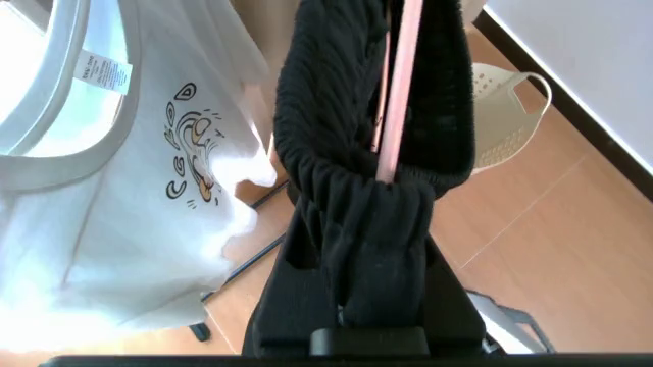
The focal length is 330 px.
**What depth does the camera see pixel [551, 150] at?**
around 1.461 meters

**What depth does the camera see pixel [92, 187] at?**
around 0.289 meters

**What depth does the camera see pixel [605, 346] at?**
around 1.200 meters

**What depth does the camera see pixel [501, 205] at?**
around 1.392 meters

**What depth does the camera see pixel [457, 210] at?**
around 1.388 meters

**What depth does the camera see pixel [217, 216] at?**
around 0.592 meters

